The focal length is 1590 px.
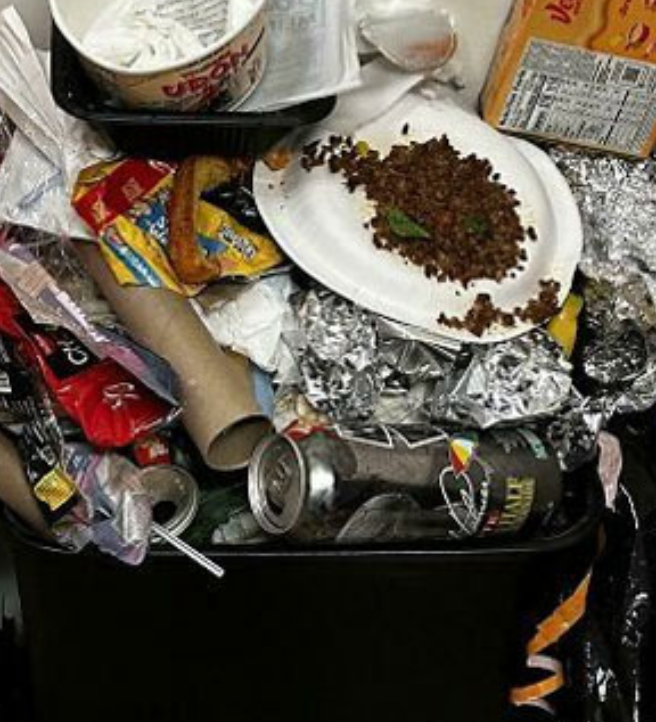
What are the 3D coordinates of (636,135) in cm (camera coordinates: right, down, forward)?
(23, -17, 125)

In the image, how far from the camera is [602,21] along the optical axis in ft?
3.92

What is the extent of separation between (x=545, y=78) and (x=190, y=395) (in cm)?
36

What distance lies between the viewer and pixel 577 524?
3.79ft

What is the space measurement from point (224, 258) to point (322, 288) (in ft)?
0.24

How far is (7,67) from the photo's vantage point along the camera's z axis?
46.6 inches

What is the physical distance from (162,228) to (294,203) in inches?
3.8

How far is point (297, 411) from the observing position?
3.72ft

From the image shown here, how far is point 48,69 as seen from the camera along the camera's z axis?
119 cm

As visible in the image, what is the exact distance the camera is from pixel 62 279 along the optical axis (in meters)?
1.17

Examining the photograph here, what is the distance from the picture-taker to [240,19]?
44.3 inches

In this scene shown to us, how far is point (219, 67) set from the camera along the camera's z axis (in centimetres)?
108

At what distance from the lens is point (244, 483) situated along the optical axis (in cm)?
116

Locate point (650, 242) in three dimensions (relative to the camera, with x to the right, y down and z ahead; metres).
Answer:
(0.23, -0.08, 1.20)

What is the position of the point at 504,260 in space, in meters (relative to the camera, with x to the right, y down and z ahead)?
(0.12, -0.07, 1.15)

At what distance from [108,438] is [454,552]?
0.85ft

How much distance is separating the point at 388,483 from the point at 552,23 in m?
0.36

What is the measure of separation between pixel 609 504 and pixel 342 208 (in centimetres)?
29
